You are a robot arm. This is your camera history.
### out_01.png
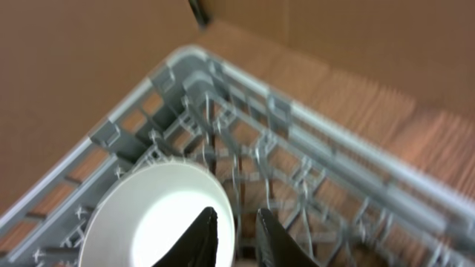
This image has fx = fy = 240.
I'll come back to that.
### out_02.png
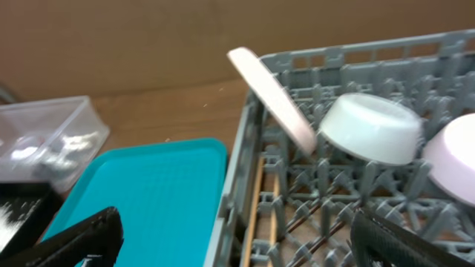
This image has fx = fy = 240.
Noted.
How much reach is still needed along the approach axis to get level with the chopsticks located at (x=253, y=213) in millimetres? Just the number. 183
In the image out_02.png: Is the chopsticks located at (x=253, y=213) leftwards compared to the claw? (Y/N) N
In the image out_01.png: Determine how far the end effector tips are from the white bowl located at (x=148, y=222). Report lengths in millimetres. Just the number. 155
